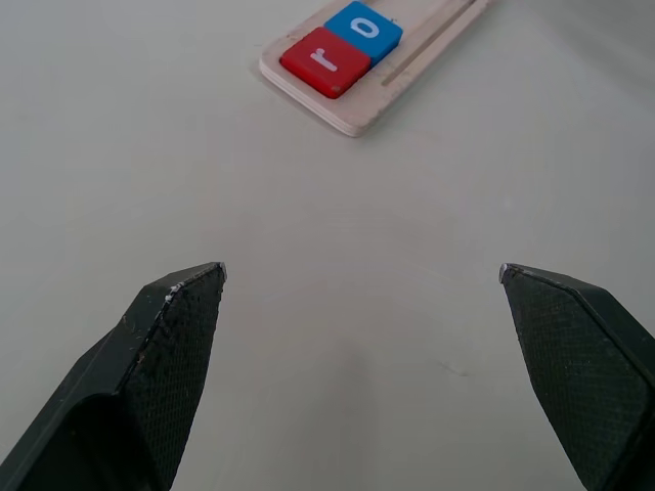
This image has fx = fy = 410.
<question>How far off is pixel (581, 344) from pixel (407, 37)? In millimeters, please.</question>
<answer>around 185 millimeters</answer>
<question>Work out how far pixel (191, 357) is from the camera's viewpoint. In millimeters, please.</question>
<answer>around 78 millimeters</answer>
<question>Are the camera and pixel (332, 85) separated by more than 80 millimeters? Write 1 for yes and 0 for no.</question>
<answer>1</answer>
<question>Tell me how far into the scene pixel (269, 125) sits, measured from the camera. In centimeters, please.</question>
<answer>around 16.9 centimeters</answer>
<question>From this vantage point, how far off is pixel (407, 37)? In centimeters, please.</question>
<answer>around 20.6 centimeters</answer>
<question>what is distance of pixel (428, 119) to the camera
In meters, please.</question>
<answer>around 0.190 meters</answer>
